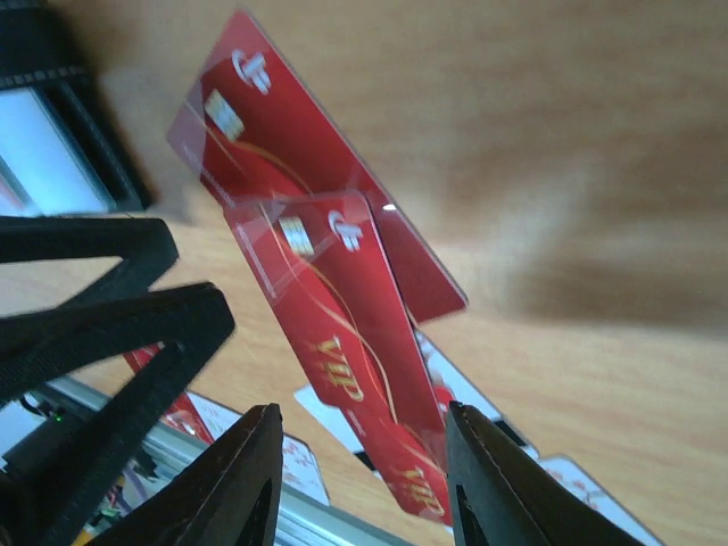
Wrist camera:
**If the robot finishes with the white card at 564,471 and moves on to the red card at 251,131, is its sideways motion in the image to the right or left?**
Left

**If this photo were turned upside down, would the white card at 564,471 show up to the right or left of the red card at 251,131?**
Left

